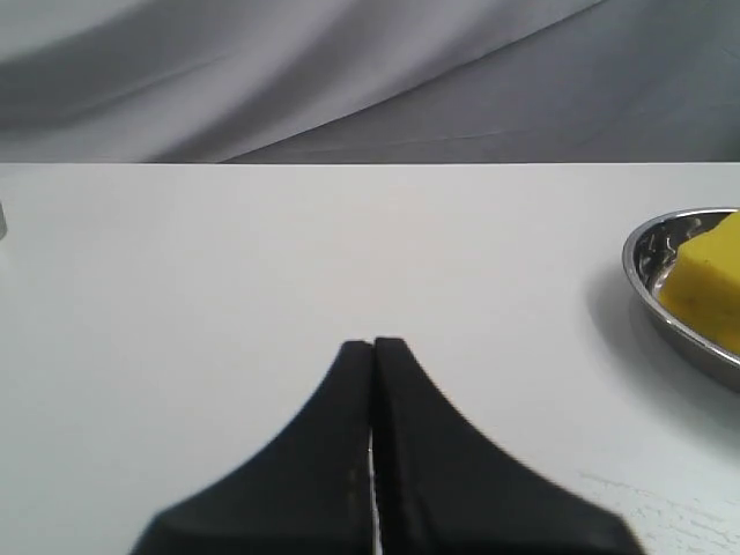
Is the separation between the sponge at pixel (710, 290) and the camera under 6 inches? No.
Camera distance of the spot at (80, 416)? Close to 13.6 inches.
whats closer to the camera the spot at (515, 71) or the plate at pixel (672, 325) The nearer one is the plate at pixel (672, 325).
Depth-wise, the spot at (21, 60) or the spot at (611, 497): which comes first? That's the spot at (611, 497).
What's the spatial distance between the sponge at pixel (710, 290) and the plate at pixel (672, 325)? About 2.2 inches, straight-line.
